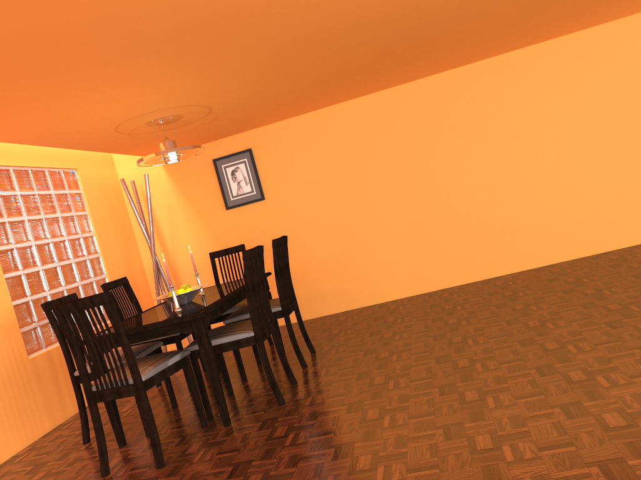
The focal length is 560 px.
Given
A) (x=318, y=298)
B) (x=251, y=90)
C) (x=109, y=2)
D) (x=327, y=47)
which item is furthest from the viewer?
(x=318, y=298)

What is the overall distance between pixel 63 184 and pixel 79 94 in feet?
6.05

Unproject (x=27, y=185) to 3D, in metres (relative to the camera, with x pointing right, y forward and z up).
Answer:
(-2.03, 3.84, 0.37)

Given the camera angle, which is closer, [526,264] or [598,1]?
[598,1]

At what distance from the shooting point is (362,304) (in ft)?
15.6

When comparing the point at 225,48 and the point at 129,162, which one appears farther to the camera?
the point at 129,162

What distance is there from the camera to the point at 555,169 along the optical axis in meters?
4.38

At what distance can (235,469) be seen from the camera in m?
2.18

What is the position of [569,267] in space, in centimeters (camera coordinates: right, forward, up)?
(187, 416, -21)

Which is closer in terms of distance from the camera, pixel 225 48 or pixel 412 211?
pixel 225 48

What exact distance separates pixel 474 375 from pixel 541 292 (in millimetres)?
1401

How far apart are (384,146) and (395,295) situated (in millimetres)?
1257

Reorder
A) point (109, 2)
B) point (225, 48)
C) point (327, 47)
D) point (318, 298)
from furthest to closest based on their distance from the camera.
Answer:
point (318, 298), point (327, 47), point (225, 48), point (109, 2)

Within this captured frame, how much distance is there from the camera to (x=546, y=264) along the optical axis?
4.46 metres

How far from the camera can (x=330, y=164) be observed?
468 cm

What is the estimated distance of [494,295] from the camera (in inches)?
154

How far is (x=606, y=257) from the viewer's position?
4165 millimetres

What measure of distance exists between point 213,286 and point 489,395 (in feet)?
7.11

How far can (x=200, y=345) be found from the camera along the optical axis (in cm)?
266

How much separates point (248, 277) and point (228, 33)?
115 cm

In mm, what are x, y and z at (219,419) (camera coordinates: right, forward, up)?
(-515, 2829, -917)

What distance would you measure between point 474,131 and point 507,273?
1180mm

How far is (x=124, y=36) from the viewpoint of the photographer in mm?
2071
